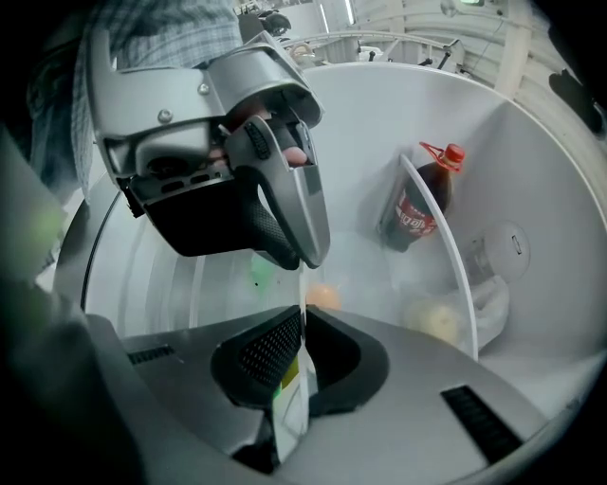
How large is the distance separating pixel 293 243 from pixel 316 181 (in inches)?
1.93

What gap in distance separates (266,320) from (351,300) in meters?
0.378

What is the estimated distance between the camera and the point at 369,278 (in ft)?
1.285

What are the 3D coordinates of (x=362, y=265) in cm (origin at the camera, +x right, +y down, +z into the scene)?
(17.7, 7.7, 41.3)

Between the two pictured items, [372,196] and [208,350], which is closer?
[208,350]

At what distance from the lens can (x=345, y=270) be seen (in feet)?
1.380

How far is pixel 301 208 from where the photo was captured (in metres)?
0.092

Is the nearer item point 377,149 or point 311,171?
point 311,171

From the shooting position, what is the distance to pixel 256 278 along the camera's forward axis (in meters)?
0.374

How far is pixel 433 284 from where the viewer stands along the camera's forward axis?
0.316 metres

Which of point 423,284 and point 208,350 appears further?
point 423,284

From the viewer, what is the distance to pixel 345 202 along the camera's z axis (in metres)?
0.325

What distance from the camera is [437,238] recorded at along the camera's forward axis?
0.343 m

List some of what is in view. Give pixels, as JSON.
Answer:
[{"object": "plate", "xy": [300, 374]}, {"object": "egg", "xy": [322, 296]}]

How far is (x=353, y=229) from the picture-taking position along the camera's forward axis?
45.1cm

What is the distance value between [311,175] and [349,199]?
0.245 m

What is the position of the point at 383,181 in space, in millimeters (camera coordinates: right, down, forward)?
(162, -121, 260)

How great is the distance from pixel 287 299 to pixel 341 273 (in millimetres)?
183
